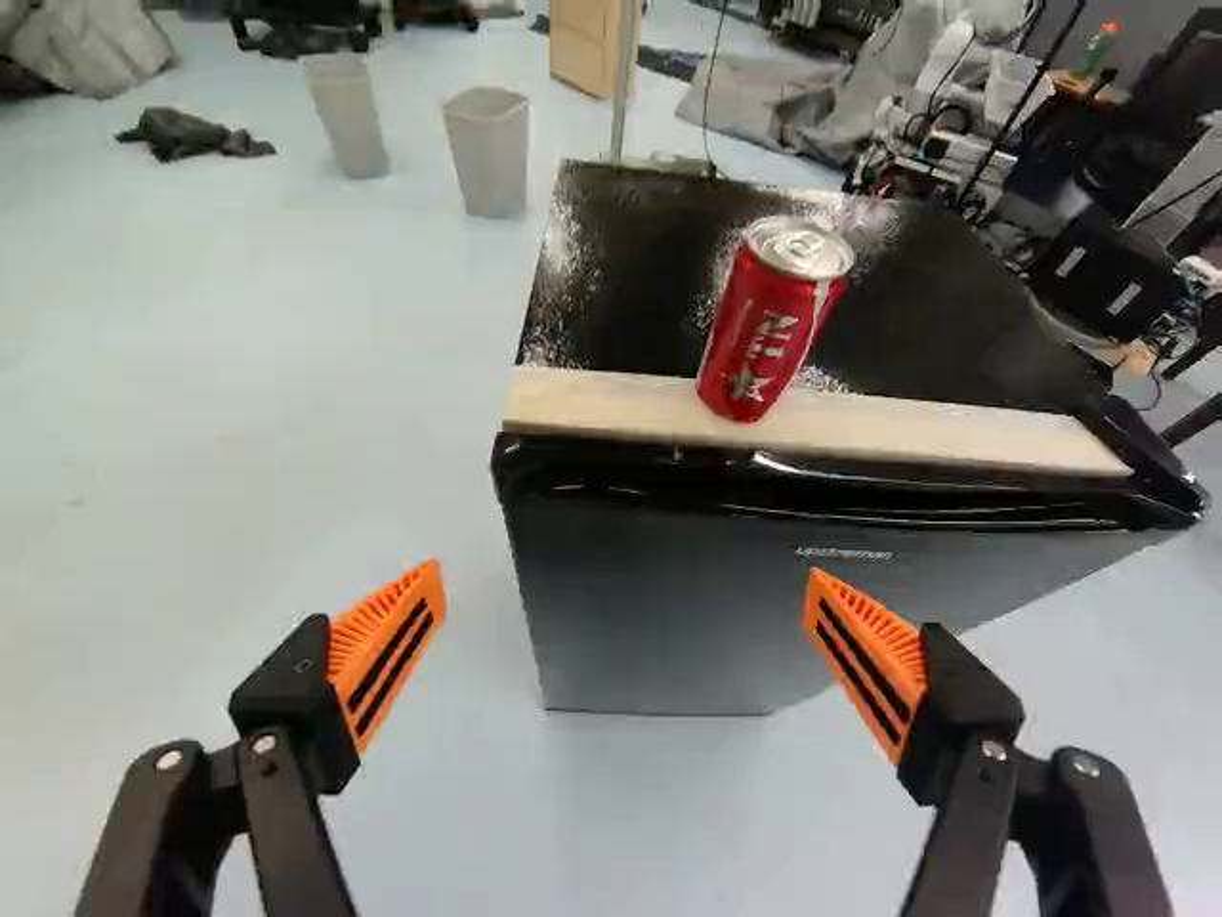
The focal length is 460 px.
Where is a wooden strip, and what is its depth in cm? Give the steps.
Position in the image: (953, 436)
Edge pixels: (506, 397), (1102, 444)
Apparent span = √((1102 − 506)² + (444 − 397)²) = 598 px
Actual span ≈ 42.4 cm
Depth = focal length × actual span / apparent span = 460 × 42.4 / 598 = 32.6 cm
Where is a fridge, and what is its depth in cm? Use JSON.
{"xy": [659, 639], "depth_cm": 50.1}
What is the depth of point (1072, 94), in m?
1.846
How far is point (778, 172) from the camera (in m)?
2.458
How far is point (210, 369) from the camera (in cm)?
128.7
